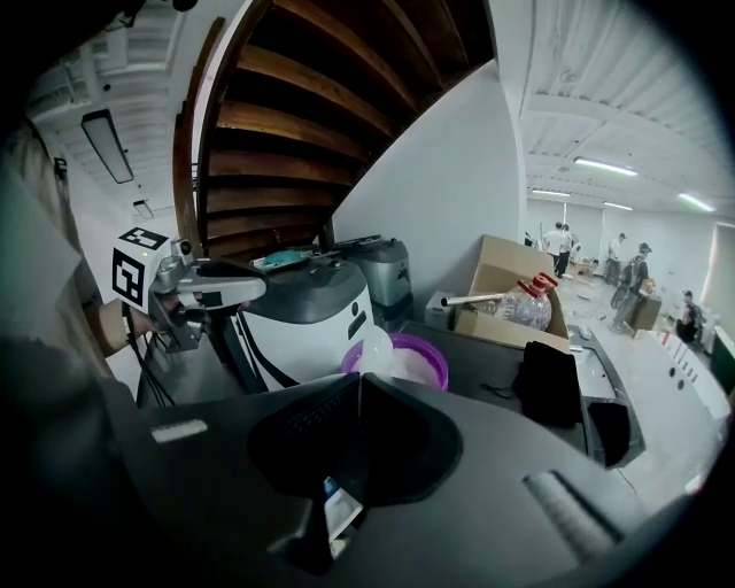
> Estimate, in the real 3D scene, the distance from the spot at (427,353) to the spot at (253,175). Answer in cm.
122.2 cm
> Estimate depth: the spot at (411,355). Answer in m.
0.312 m
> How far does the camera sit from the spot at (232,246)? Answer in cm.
129.7 cm
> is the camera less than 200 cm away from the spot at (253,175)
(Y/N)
Y
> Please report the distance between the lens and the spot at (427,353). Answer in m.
0.292 m
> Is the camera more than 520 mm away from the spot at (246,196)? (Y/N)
Y
